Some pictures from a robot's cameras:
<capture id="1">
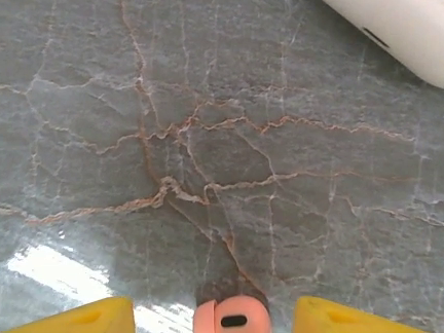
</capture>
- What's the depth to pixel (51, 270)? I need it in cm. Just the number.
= 11.5
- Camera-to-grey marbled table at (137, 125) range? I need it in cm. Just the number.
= 11.0
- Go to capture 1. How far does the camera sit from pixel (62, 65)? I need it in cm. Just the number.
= 10.7
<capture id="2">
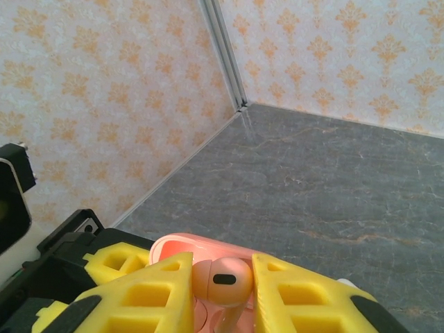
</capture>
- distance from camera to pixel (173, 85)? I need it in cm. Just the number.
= 72.6
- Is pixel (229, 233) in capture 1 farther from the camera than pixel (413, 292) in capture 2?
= No.
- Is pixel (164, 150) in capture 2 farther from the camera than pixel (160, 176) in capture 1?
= Yes.
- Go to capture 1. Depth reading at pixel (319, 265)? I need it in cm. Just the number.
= 11.5
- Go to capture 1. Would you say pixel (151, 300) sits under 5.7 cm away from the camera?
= No.
